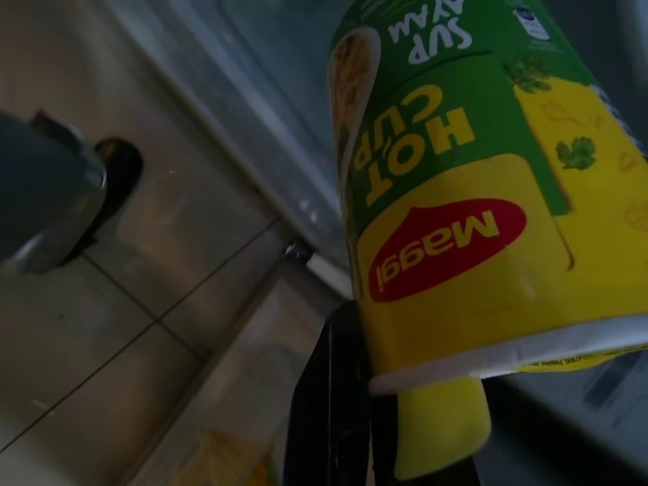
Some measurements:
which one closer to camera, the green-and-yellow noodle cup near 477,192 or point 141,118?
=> the green-and-yellow noodle cup near 477,192
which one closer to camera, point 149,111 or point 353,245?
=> point 353,245
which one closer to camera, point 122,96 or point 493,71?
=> point 493,71
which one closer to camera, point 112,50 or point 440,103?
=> point 440,103
